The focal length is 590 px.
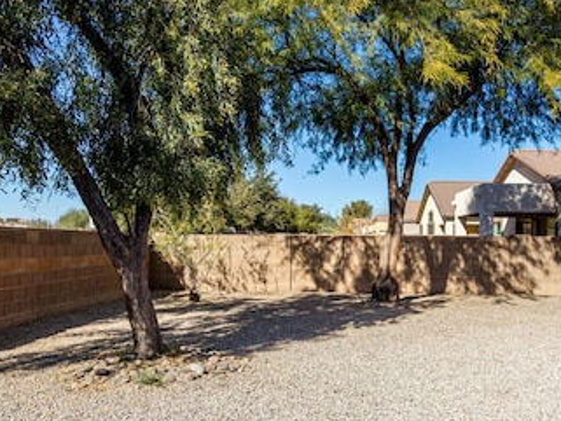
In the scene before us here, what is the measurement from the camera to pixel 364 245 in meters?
18.0

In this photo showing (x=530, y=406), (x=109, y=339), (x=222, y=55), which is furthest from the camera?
(x=109, y=339)

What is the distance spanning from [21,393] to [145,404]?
1.47 m

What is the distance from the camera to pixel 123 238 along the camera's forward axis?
762 cm

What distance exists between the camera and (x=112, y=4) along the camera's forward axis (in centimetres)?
714

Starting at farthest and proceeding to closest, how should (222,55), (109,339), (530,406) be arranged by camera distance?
(109,339) > (222,55) > (530,406)

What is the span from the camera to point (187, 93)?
6.61m

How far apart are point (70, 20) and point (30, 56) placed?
605 mm

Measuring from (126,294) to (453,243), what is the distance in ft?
40.2

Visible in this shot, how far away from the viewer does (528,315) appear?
41.1ft

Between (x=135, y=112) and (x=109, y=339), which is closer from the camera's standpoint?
(x=135, y=112)

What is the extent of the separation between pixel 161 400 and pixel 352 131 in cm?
1006

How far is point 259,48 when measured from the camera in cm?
1074

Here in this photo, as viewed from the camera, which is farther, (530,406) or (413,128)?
(413,128)

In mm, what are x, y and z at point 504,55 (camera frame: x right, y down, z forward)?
(4772, -3307, 12292)

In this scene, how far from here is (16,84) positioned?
6165mm

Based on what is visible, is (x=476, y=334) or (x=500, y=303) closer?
(x=476, y=334)

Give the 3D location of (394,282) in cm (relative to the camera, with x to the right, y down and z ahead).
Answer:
(296, 186, 1494)

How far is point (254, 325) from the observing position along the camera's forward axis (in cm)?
1152

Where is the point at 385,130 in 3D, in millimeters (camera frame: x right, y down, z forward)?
(2570, -1938, 14238)

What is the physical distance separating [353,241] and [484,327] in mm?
7577

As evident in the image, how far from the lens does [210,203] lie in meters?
7.87

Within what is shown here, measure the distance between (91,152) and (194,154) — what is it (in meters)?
1.17
